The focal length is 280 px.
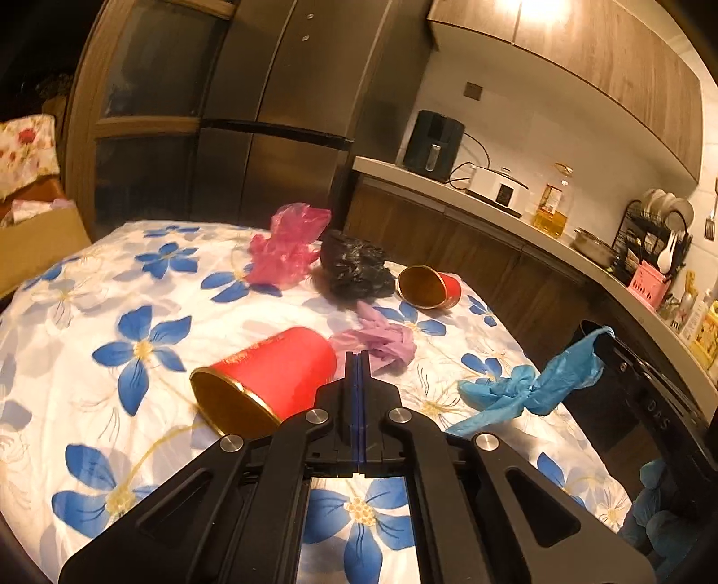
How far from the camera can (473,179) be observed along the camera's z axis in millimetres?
1035

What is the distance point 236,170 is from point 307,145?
1.050 ft

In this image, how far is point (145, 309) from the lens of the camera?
0.206m

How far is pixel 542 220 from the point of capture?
3.308 ft

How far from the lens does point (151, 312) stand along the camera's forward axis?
207 mm

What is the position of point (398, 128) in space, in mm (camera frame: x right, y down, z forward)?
(197, -787, 1143)

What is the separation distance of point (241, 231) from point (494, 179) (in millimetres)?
958

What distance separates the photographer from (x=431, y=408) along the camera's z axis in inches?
9.07

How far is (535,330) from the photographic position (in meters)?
0.876

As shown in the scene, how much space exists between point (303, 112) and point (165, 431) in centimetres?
90.6

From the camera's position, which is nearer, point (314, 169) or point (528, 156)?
point (314, 169)

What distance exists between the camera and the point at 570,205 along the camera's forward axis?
93.4 centimetres

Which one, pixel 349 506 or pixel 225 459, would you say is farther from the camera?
pixel 349 506

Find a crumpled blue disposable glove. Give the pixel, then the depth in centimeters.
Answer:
[528, 390], 18.9 centimeters

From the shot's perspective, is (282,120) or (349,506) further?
(282,120)

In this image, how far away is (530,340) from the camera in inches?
35.35

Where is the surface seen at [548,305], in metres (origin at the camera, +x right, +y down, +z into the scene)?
(0.685, 0.040, 0.825)

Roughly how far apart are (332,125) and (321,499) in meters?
0.877
